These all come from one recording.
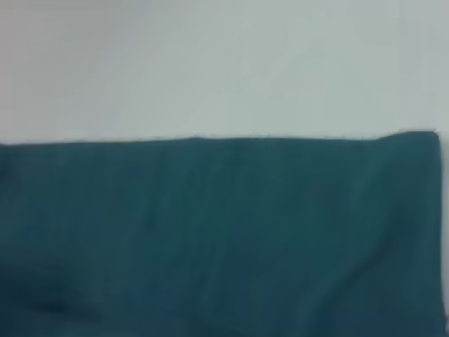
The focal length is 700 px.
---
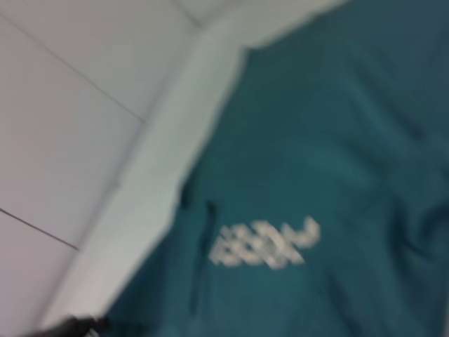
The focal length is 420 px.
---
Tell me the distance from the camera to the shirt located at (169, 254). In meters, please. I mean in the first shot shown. 0.464
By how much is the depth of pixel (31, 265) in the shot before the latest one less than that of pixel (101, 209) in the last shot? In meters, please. 0.568
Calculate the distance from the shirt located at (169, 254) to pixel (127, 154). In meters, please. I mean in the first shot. 0.107
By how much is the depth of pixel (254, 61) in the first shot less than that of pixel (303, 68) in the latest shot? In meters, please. 0.107
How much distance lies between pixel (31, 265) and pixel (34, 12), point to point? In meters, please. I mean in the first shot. 0.329
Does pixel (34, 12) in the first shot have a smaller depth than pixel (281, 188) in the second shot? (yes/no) no
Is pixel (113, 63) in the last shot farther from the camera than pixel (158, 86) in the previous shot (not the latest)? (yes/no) yes
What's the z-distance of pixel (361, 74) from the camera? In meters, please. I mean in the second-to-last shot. 0.558
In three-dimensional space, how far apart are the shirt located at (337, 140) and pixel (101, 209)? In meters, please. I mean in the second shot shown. 0.698
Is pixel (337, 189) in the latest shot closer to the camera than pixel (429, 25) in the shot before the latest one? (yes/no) yes
